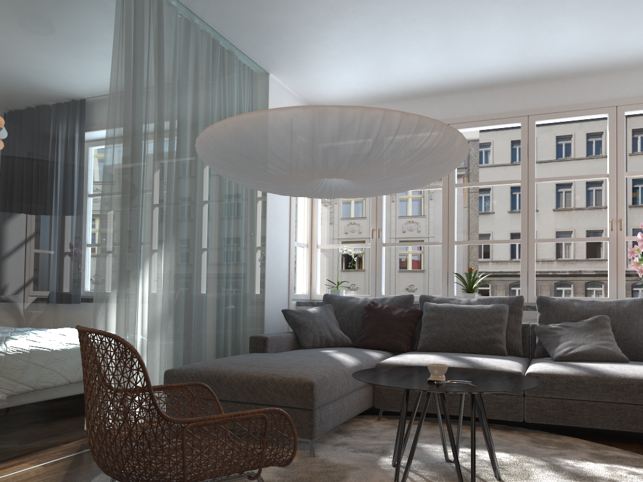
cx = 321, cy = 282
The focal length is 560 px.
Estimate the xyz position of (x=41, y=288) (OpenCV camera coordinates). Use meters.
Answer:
(-1.36, 0.03, 2.69)

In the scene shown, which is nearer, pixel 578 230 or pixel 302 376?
pixel 302 376

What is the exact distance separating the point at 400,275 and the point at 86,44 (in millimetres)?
60769

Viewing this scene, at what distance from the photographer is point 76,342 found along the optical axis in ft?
9.49

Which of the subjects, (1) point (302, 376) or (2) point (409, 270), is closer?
(1) point (302, 376)

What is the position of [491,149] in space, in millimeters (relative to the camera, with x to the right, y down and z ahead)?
(18042, -14141, 58983)

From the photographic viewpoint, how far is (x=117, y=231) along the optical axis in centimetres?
316

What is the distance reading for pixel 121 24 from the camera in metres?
3.19

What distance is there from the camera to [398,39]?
416 centimetres

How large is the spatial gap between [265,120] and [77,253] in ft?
4.16

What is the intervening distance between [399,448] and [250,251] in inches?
96.7

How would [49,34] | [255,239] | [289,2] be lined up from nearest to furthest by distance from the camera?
[49,34]
[289,2]
[255,239]

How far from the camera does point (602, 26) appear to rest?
12.9 feet

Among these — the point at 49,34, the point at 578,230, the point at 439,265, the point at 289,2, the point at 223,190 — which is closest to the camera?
the point at 49,34

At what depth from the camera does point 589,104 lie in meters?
4.69

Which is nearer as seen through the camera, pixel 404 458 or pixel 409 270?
pixel 404 458

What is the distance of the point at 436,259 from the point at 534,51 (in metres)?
57.6

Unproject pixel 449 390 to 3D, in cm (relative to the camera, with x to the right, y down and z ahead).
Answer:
(50, 42, 218)

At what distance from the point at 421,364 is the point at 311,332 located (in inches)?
41.9

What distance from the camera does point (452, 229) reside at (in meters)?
5.10

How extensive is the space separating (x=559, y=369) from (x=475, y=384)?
1301 millimetres

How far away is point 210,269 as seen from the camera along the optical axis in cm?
401

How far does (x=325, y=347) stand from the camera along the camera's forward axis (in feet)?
14.7
